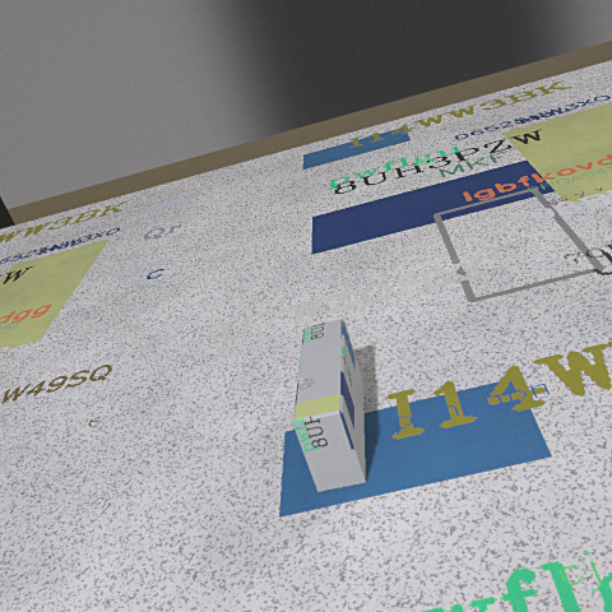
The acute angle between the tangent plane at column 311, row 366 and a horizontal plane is 0 degrees.
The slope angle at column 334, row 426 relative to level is 90 degrees.
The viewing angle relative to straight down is 64 degrees.
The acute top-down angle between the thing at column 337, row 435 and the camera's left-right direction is 87 degrees.
